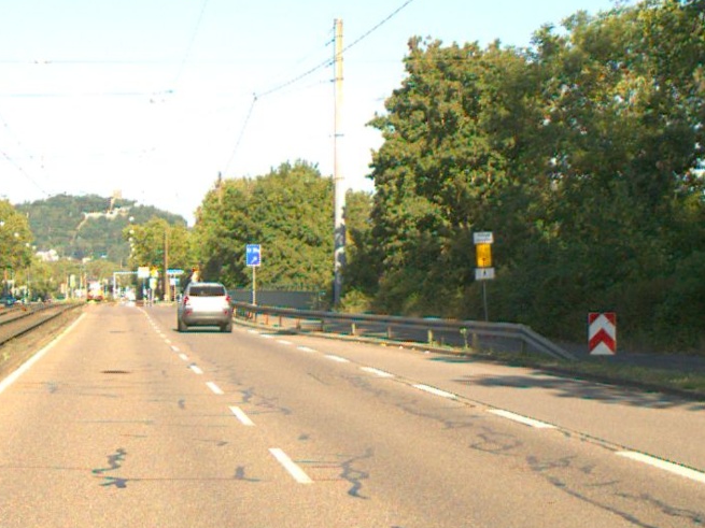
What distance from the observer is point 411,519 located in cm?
1178

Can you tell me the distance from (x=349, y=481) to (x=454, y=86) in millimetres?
52376

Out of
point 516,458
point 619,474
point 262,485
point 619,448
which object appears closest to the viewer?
point 262,485

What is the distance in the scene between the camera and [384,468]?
15.2 meters

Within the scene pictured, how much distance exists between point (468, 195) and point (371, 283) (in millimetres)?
15399

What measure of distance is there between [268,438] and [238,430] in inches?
37.2

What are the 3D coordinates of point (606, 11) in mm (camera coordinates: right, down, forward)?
(7917, -7587, 55996)

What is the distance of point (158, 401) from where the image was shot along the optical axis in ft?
77.2

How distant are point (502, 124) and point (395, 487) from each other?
4415 cm

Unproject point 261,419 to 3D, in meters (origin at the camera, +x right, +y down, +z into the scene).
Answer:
(-1.06, 1.73, 20.23)

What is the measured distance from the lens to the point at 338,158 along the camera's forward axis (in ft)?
256

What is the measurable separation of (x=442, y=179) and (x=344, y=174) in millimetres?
10802

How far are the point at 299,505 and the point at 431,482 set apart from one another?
200cm

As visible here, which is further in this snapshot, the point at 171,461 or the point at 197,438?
the point at 197,438

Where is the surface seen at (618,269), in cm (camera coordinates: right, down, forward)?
(681, 14, 4596)

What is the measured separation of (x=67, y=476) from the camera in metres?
14.0

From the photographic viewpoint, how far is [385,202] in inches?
2650

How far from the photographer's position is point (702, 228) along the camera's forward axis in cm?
4758

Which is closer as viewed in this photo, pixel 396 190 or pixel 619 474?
pixel 619 474

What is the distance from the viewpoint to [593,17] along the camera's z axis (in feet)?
186

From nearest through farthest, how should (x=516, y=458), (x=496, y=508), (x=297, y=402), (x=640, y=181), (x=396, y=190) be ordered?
1. (x=496, y=508)
2. (x=516, y=458)
3. (x=297, y=402)
4. (x=640, y=181)
5. (x=396, y=190)

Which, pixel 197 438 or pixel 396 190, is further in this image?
pixel 396 190

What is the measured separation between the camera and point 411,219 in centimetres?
6672
